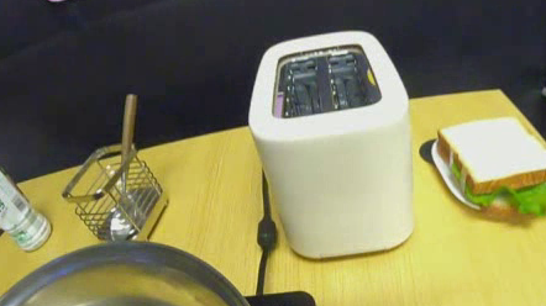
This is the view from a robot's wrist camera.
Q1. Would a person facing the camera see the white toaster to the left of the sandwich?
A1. no

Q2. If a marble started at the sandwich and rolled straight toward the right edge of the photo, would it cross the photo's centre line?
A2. no

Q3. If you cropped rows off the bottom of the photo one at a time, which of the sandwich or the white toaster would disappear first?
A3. the sandwich

